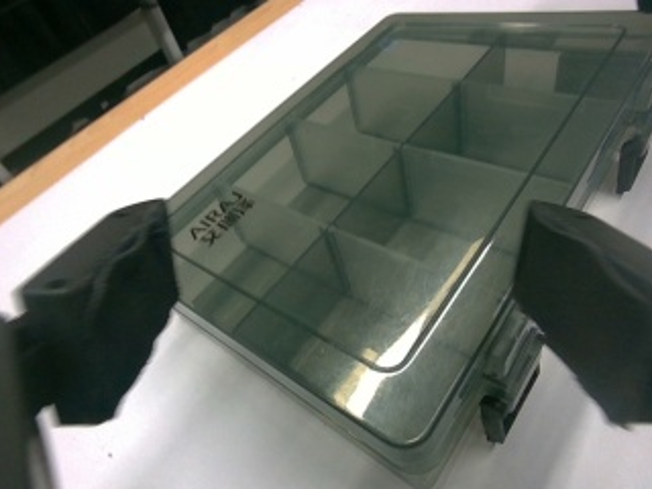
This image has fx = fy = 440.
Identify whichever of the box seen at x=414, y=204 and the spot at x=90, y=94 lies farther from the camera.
It would be the spot at x=90, y=94.

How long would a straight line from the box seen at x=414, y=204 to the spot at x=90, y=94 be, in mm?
It comes to 1705 millimeters.

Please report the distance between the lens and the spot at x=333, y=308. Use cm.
It's about 17.7 centimeters away.

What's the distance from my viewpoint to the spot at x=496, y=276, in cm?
Maybe 11.8 centimeters.

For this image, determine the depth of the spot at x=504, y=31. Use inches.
Maybe 8.2 inches.

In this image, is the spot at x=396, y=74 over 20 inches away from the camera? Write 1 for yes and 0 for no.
0

